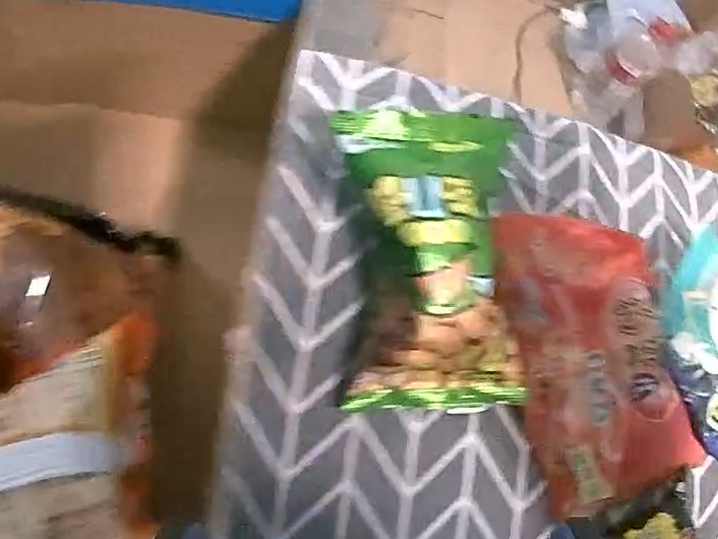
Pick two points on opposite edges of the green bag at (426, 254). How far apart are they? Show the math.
True size ~ 13.1 cm
Opposite edges: (421, 110), (433, 411)
Apparent size = sqrt((433 - 421)**2 + (411 - 110)**2) = 301 px
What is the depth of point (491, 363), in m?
0.26
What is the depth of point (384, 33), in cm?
113.0
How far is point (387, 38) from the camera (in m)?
1.13
